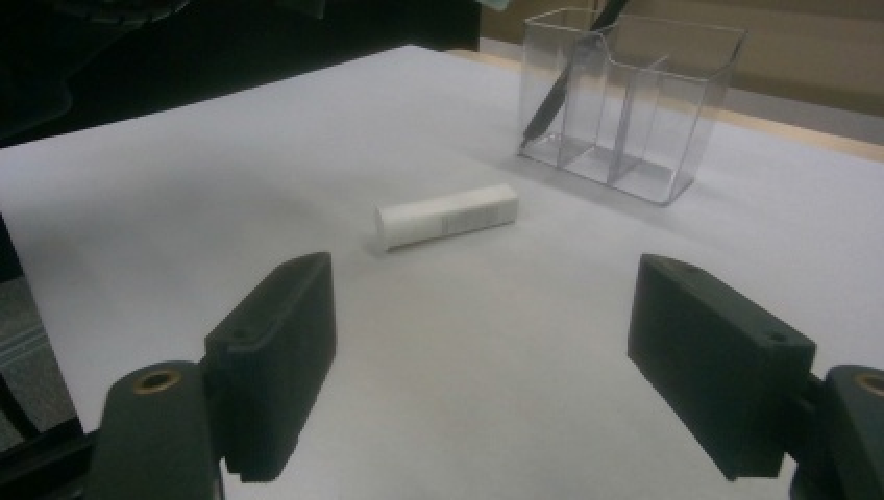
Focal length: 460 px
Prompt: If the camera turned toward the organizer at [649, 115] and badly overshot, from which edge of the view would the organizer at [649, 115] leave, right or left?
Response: left

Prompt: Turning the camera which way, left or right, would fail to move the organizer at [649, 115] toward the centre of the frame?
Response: left

